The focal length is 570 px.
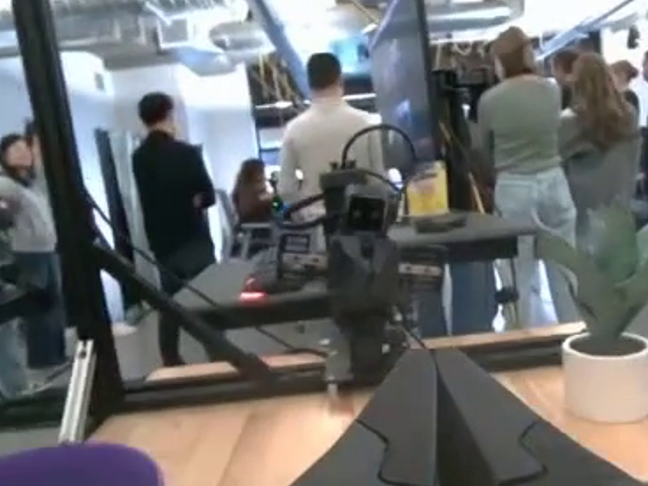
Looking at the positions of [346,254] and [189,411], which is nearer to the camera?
[346,254]

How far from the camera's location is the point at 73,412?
0.719 m

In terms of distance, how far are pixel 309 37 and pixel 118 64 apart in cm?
155.3

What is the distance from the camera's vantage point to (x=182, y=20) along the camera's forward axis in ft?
16.151

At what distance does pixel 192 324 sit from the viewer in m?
0.781

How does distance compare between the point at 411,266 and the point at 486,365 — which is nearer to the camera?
the point at 411,266

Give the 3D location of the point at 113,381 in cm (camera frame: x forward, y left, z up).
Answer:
(79.5, 28.5, -19.0)

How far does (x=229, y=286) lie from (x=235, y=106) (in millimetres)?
3968

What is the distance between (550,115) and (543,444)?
231.4cm

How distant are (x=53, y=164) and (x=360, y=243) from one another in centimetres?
41.1

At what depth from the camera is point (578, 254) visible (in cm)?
57.1

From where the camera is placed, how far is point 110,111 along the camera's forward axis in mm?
4837

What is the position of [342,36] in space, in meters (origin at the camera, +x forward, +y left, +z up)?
(4.832, -0.171, 1.717)

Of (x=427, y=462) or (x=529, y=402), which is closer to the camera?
(x=427, y=462)

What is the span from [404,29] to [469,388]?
1209mm

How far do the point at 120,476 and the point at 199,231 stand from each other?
126.22 inches

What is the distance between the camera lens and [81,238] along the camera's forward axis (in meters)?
0.765

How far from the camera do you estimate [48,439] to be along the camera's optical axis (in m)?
0.803

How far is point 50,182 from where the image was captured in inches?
29.57

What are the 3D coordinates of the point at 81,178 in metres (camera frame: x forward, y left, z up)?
(0.767, 0.308, 0.081)

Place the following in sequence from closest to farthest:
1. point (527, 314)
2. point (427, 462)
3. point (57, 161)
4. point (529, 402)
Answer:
point (427, 462) < point (529, 402) < point (57, 161) < point (527, 314)

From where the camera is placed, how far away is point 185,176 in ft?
10.781

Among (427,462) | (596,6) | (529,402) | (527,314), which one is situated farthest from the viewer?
(596,6)
